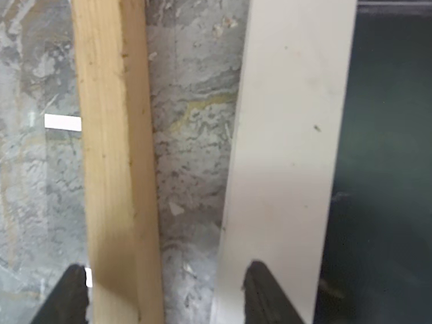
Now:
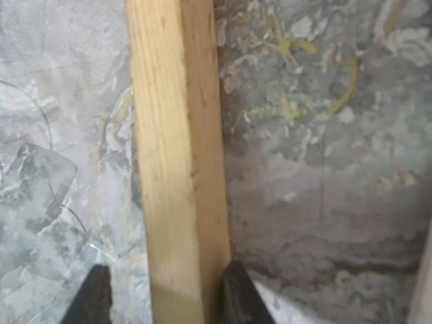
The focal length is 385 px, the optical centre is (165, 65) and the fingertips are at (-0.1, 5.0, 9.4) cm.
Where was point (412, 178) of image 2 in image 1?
[235, 21]
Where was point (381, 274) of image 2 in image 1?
[220, 102]
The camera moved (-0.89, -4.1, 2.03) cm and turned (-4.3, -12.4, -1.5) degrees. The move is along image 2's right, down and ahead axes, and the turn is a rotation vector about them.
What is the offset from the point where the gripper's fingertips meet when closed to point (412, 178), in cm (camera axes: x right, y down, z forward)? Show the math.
Same point in image 1: (235, 21)
Lens distortion: small
Corrected for the turn = (235, 21) rotated by (4.3, 12.4, 1.5) degrees = (329, -10)
Disparity in y = -10 - 178 = -188 px
Pixels from centre = -10 - 65 = -75 px
Depth = (focal length * move down - pixels from centre * move ahead) / disparity = (385 * (-4.1) - (-75) * 2.03) / (-188) = (-1578.5 - (-152.25)) / (-188) = -1426.25 / (-188) = 7.6 cm
Right of the camera = (x - centre x) * depth / focal length = (412 - 165) * 7.6 / 385 = 4.9 cm
Down from the camera = (y - centre y) * depth / focal length = (178 - 65) * 7.6 / 385 = 2.2 cm
From the fingertips = (right, down, depth) - fingertips = (4.9, 2.2, 7.6) - (-0.1, 5.0, 9.4) = (5.0, -2.8, -1.8) cm
Between the fingers? no
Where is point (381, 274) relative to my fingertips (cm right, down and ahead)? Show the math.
Same point in image 1: (220, 102)
Lens distortion: small
Corrected for the turn = (220, 102) rotated by (4.3, 12.4, 1.5) degrees = (308, 77)
Disparity in y = 77 - 274 = -197 px
Pixels from centre = 77 - 65 = 12 px
Depth = (focal length * move down - pixels from centre * move ahead) / disparity = (385 * (-4.1) - 12 * 2.03) / (-197) = (-1578.5 - 24.36) / (-197) = -1602.86 / (-197) = 8.1 cm
Right of the camera ≈ 4.6 cm
Down from the camera ≈ 4.1 cm
From the fingertips = (right, down, depth) - fingertips = (4.6, 4.1, 8.1) - (-0.1, 5.0, 9.4) = (4.7, -0.9, -1.3) cm
Between the fingers? maybe
